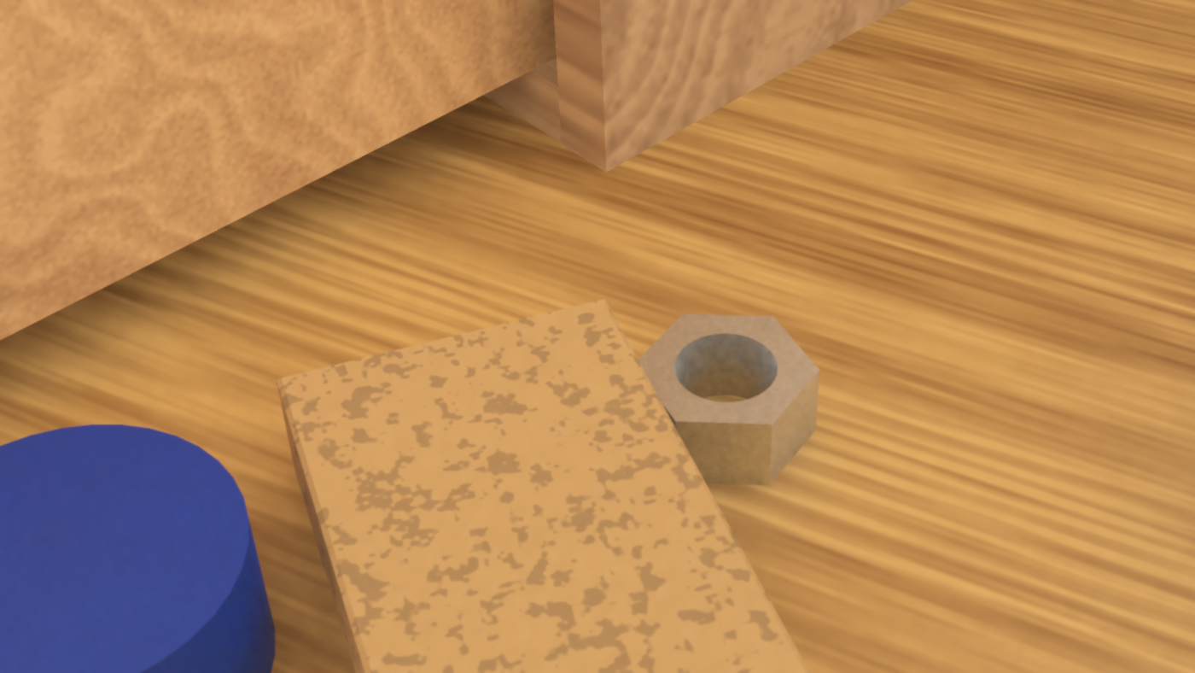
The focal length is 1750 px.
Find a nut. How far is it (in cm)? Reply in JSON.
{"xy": [738, 371], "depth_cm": 29.0}
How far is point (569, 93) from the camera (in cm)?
34.0
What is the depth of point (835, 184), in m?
0.338
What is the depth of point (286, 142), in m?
0.313
